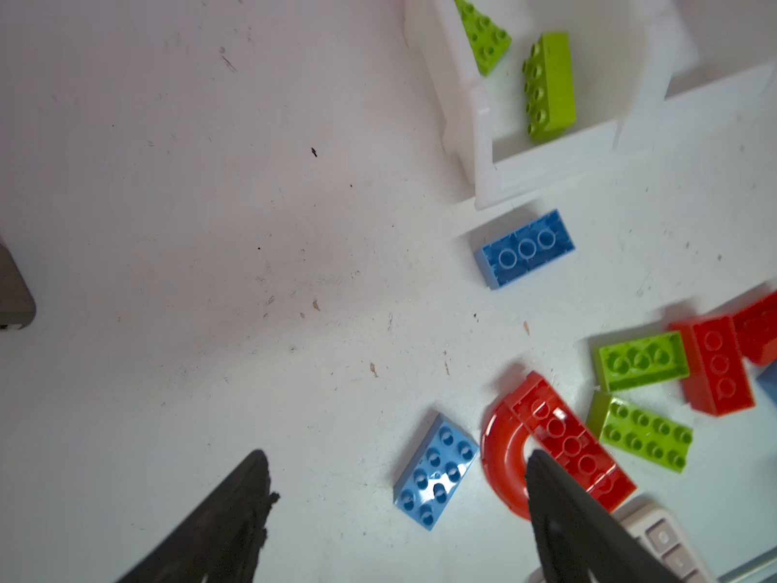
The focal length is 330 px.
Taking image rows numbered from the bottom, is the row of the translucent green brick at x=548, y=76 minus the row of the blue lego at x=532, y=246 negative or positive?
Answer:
positive
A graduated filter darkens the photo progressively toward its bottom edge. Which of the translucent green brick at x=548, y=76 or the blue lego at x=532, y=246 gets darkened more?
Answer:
the blue lego
